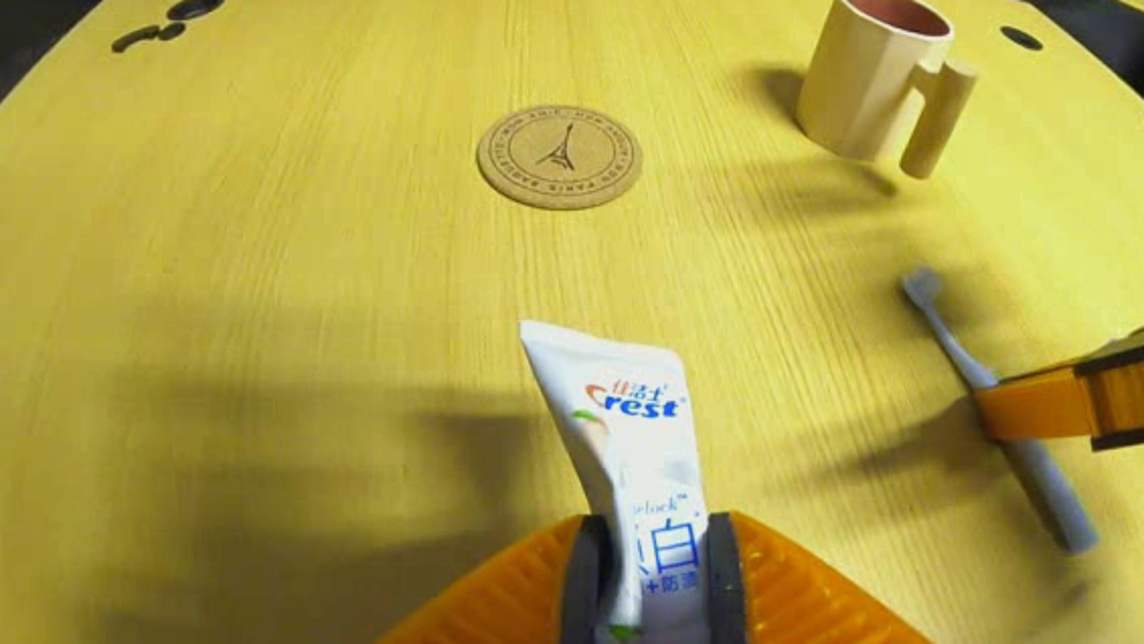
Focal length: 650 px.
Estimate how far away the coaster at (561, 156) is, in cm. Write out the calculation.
Physical size ≈ 8.8 cm
Edges: (478, 157), (640, 157)
Size in pixels = 640 − 478 = 162 px
Distance from the camera = focal length × physical size / size in pixels = 650 × 8.8 / 162 = 35.3 cm
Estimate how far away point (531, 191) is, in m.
0.322
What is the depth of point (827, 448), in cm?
24.2
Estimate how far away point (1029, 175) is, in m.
0.429
